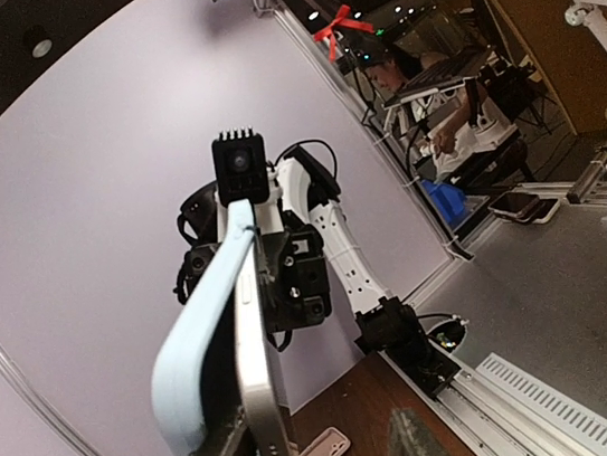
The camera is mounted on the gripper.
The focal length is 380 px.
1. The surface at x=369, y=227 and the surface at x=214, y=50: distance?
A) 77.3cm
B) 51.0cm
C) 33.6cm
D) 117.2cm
B
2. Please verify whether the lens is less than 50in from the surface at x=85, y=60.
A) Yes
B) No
A
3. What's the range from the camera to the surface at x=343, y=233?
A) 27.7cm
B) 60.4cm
B
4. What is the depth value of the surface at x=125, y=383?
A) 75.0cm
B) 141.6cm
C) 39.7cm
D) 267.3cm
A
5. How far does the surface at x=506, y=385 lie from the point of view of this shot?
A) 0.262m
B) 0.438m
B
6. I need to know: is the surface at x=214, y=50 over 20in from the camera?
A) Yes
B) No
A
